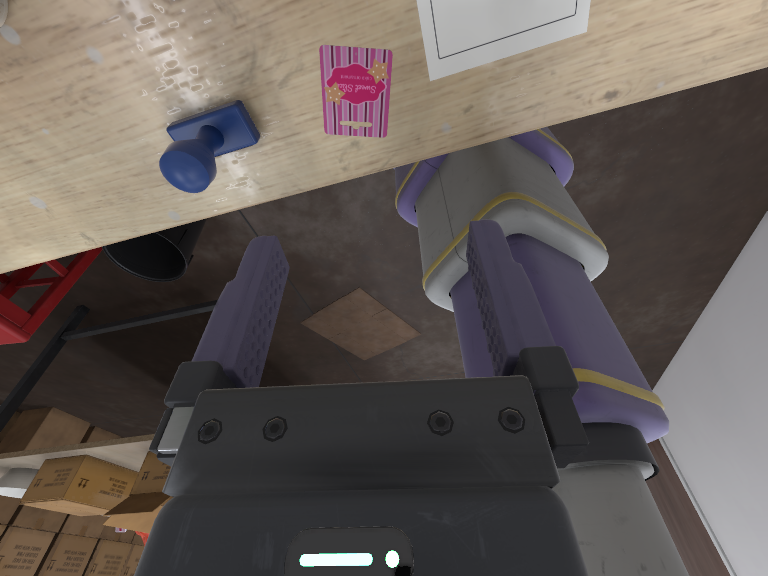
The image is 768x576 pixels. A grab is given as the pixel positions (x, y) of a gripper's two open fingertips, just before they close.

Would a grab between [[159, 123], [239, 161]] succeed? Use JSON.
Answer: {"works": true}

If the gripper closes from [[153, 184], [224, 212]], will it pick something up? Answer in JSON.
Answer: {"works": false, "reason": "misses"}

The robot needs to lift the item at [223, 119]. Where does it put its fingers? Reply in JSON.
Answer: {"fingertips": [[170, 117], [220, 187]]}

